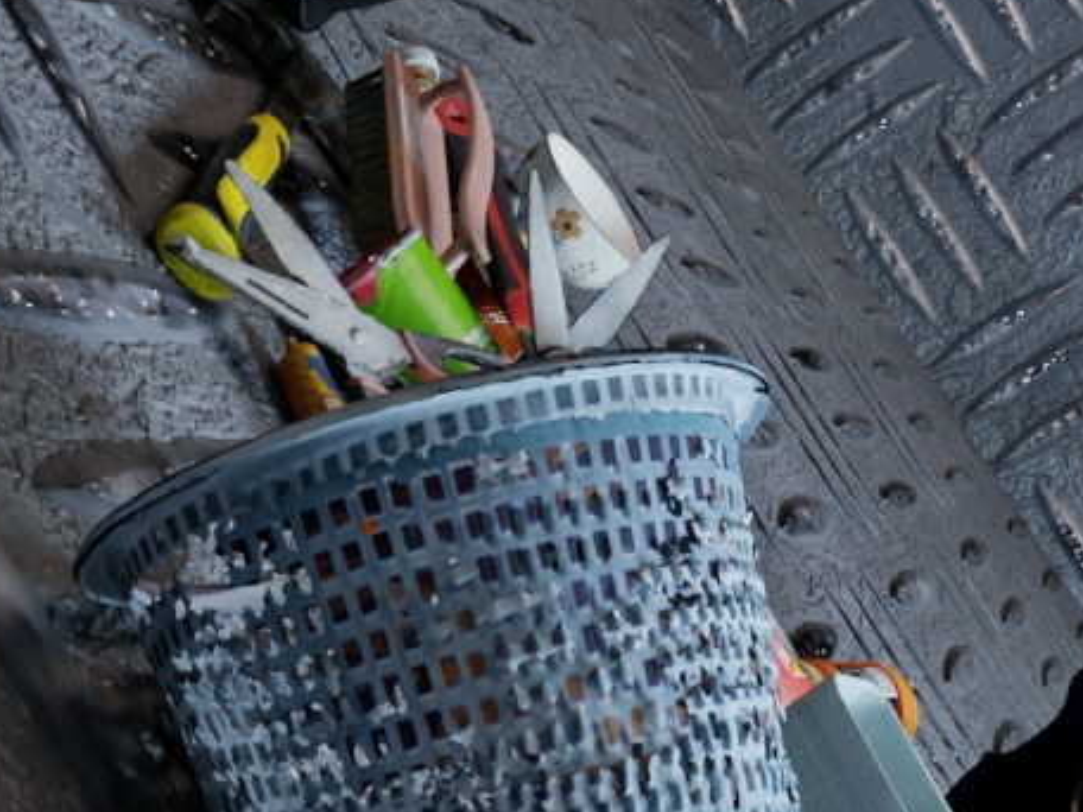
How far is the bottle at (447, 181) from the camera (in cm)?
121.4
